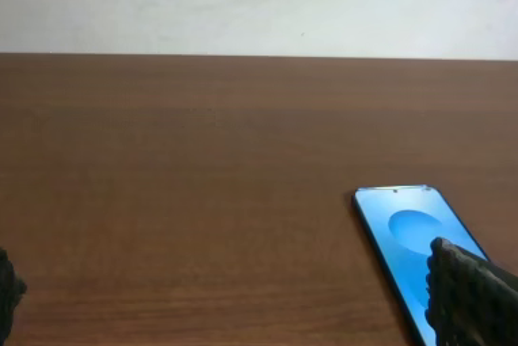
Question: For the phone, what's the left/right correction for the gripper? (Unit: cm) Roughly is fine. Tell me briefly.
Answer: That's 14 cm right.

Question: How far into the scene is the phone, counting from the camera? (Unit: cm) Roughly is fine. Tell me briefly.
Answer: I'd estimate 35 cm.

